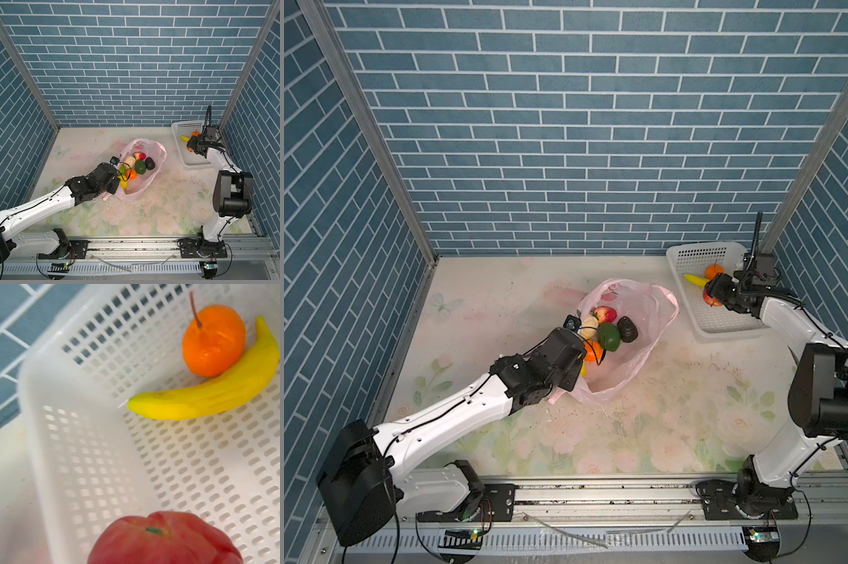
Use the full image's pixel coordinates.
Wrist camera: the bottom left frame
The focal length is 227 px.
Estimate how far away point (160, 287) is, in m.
0.210
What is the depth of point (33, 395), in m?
0.208
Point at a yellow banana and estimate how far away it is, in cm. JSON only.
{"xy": [206, 390], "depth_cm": 20.6}
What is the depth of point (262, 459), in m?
0.212
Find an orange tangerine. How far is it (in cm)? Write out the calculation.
Location: (213, 340)
Endpoints: (185, 332), (245, 342)
Apparent size = √((245 - 185)² + (342 - 332)²) = 61 px
Real size ≈ 5.6 cm
Depth = focal length × real size / apparent size = 227 × 5.6 / 61 = 20.8 cm
